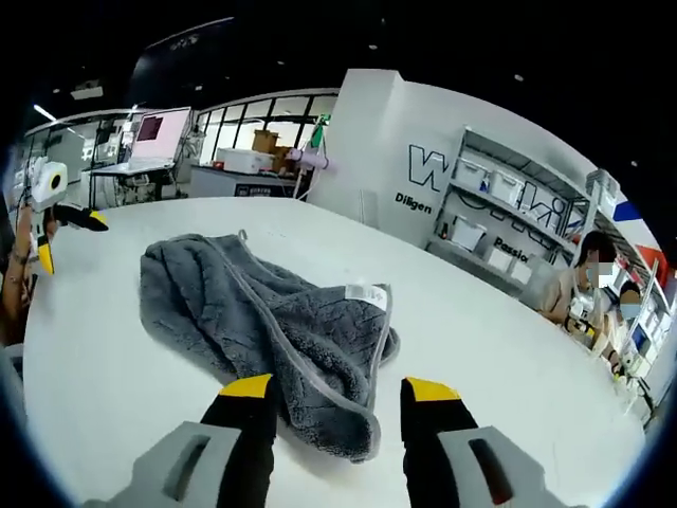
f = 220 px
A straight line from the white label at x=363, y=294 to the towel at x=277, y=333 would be 11.4cm long.
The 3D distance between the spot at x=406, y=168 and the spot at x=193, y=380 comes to 305.6cm.
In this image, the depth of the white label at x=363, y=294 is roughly 25.5cm.
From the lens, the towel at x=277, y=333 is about 17.7cm away.
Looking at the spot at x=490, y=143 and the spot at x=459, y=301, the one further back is the spot at x=490, y=143.
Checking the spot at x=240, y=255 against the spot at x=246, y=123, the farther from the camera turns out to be the spot at x=246, y=123.
